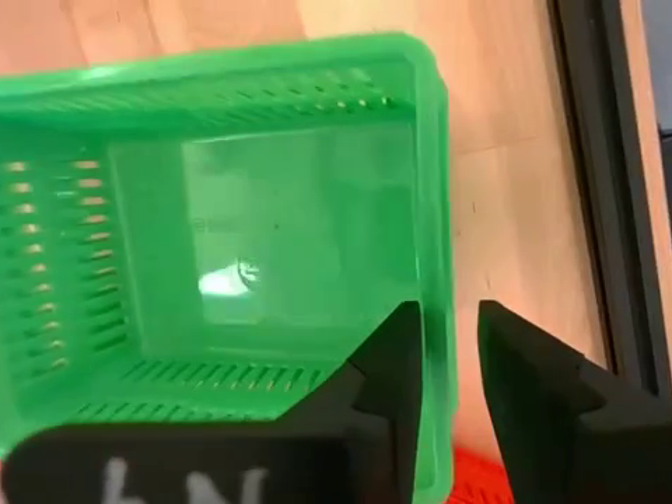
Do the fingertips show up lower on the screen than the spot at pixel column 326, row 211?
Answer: yep
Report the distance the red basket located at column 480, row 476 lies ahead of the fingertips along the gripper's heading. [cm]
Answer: 7.0
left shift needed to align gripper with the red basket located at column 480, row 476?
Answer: nope
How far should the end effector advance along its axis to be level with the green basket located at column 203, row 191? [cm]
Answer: 8.8
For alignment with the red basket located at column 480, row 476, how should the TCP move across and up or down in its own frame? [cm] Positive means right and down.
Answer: [2.7, 12.3]
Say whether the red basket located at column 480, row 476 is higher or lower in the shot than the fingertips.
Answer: lower
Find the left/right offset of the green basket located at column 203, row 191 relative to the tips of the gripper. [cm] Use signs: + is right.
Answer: -9.4
